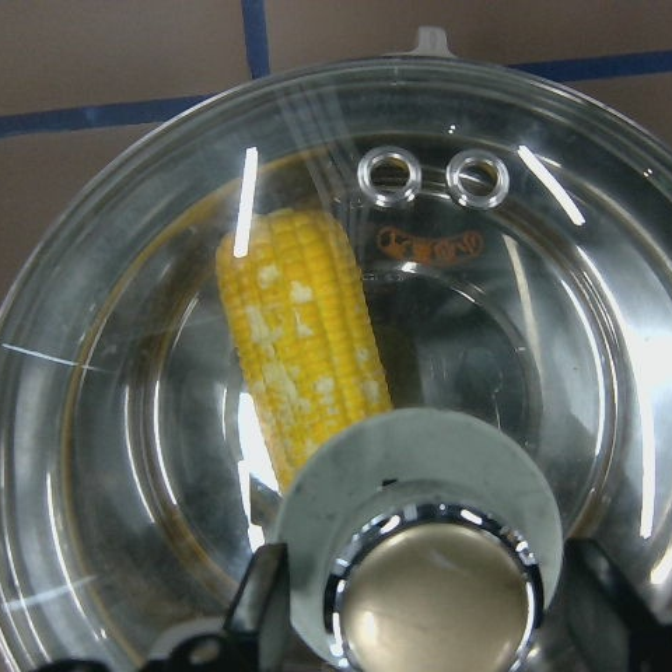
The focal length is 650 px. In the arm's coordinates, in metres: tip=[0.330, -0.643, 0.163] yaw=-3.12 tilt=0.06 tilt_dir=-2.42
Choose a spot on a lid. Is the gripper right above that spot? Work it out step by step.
Lid: pixel (440, 234)
Where the gripper would land: (426, 574)
Error right in the picture ≈ 0.017 m
Error up in the picture ≈ 0.092 m
Picture right, in the arm's axes = (cos(yaw), sin(yaw)) = (cos(-3.12), sin(-3.12)) = (-1.000, -0.022)
Picture up, in the arm's axes = (-sin(yaw), cos(yaw)) = (0.022, -1.000)
Move = error right · picture right + error up · picture up = 0.017 · (-1.000, -0.022) + 0.092 · (0.022, -1.000) = (-0.015, -0.092) m
Goal = tip + move = (0.330, -0.643) + (-0.015, -0.092) = (0.315, -0.735) m
Length of the move = √((-0.015)² + (-0.092)²) = 0.093 m
Lined up (within 0.02 m)? 0.093 ≥ 0.02, so no
